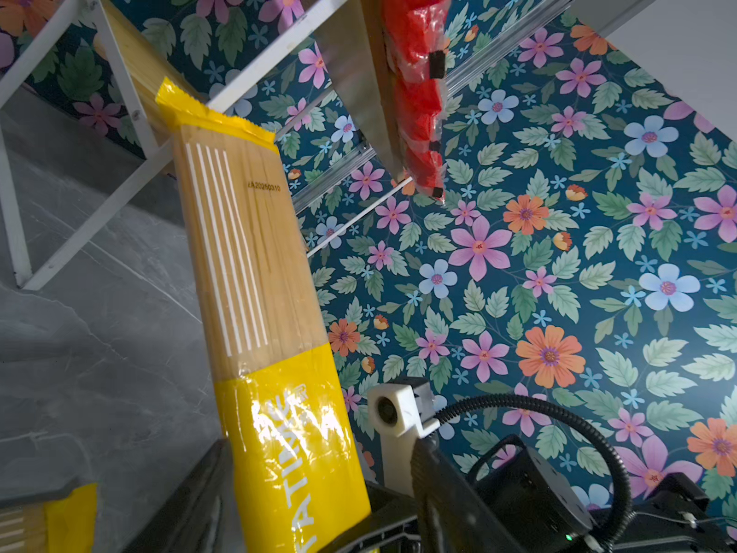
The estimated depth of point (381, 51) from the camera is 24cm.
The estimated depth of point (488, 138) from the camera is 81cm.
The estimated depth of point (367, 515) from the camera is 20cm.
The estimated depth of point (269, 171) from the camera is 20cm.
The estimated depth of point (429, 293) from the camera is 77cm.
